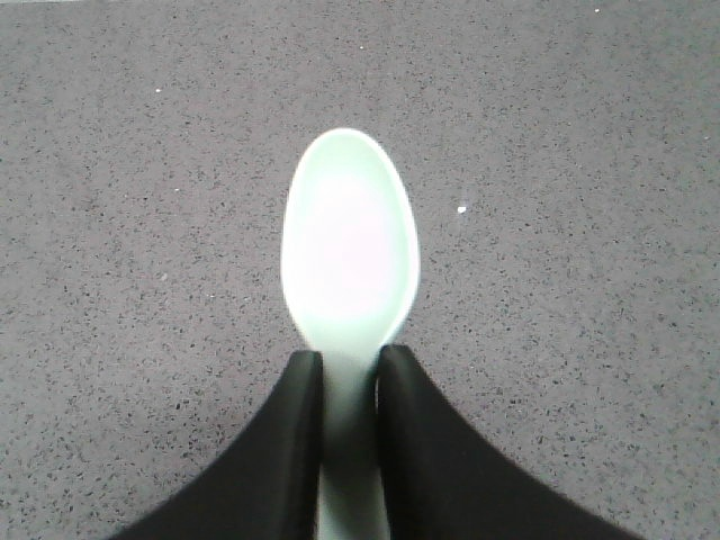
Determine whether pixel x=543, y=215 or pixel x=57, y=372 is closer to the camera.
Answer:
Pixel x=57, y=372.
Calculate the distance from the pale mint-green spoon at x=348, y=253 to pixel x=501, y=222. If something is missing from the image, reply 'missing'.
Answer:
Approx. 11.9 inches.
